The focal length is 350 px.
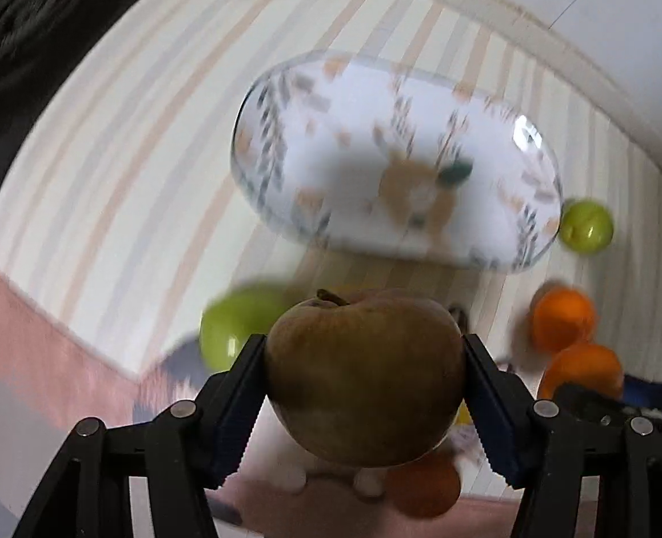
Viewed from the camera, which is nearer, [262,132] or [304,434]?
[304,434]

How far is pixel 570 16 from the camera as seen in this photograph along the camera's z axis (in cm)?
25.0

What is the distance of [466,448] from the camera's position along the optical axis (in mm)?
252

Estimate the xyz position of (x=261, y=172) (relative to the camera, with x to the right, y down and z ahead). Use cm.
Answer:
(-4.9, -6.6, 23.3)

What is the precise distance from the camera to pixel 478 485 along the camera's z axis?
0.249 m

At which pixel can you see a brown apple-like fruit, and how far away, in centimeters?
(364,376), 8.8 centimeters

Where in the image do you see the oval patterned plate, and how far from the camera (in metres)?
(397,167), 0.267 metres

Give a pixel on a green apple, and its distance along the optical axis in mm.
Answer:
(237, 327), 193 mm

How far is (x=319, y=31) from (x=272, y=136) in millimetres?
138

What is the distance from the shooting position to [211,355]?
19.9cm

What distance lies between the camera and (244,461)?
0.745 feet

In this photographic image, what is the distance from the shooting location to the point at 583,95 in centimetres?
33.4

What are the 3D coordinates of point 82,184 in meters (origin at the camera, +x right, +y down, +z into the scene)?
(-0.209, -0.065, 0.233)

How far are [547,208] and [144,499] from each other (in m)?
0.425

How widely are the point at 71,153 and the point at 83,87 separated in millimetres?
73

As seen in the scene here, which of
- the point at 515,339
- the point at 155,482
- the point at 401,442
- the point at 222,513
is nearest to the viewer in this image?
the point at 155,482

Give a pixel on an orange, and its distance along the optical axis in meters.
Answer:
(426, 485), 0.197 meters

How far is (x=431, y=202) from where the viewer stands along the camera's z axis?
10.51 inches

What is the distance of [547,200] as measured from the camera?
27.0cm

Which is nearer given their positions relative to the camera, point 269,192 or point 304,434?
point 304,434

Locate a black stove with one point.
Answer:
(17, 47)

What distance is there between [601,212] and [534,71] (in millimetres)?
204
